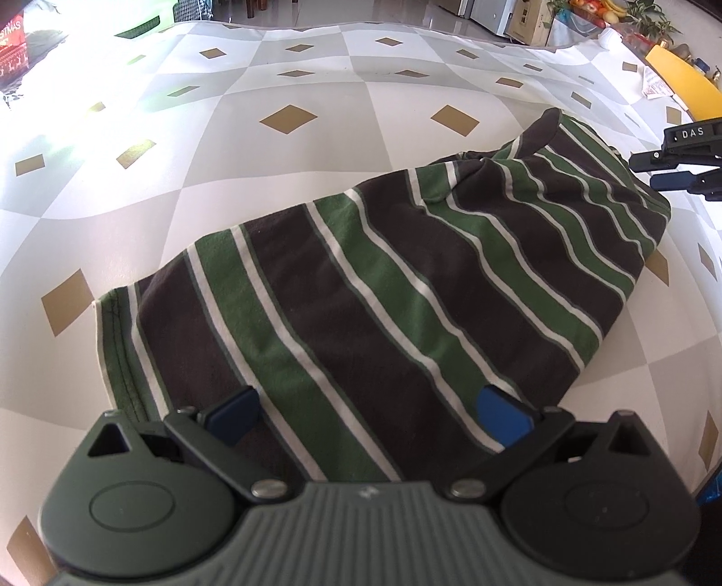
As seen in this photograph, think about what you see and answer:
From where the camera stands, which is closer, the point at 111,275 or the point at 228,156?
the point at 111,275

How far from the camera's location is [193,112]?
0.971ft

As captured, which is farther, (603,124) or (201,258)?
(603,124)

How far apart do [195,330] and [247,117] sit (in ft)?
0.784

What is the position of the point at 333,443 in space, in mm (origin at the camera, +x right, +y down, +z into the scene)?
(-16, 60, 146)

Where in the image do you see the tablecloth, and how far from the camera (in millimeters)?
(225, 149), 255 millimeters

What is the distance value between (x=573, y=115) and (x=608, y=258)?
0.325m

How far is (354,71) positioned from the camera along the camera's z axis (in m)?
0.405

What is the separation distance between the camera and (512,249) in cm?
20.2

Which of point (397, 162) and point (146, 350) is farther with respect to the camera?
point (397, 162)

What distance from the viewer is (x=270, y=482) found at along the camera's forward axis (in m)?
0.065

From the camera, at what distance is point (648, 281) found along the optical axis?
227 millimetres

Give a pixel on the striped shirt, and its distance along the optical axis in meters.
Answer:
(406, 293), 0.183 meters

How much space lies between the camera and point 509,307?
0.187 m

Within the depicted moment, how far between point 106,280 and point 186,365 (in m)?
0.109

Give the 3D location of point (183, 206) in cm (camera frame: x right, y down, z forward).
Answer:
(-14.1, -8.1, 21.9)

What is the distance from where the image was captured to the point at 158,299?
169 mm

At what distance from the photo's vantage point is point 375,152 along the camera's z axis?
0.265 meters

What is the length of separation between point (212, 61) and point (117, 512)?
674mm
